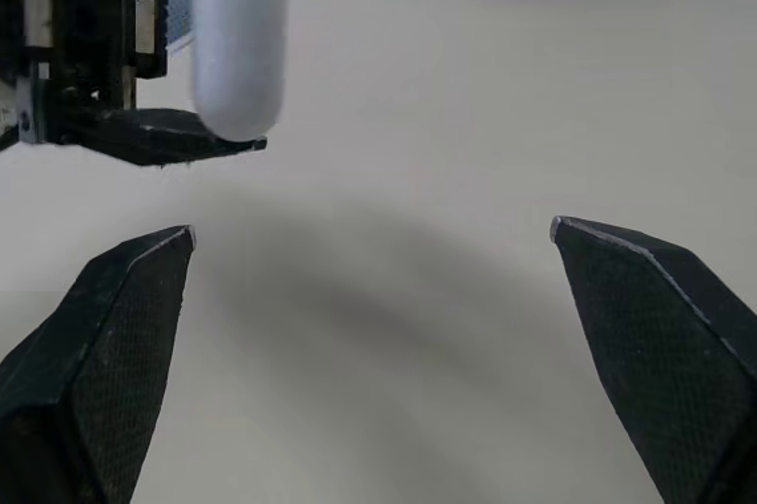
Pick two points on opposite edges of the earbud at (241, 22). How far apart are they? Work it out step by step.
True size ≈ 2.1 cm
Edges: (193, 22), (285, 22)
Size in the image = 285 − 193 = 92 px
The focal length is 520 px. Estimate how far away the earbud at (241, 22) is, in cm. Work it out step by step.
Distance from the camera = focal length × true size / size in the image = 520 × 2.1 / 92 = 11.9 cm
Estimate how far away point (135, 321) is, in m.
0.07
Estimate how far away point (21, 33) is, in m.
0.16
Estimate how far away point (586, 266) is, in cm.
9.2
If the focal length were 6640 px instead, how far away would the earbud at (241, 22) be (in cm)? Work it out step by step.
Distance from the camera = focal length × true size / size in the image = 6640 × 2.1 / 92 = 151.6 cm
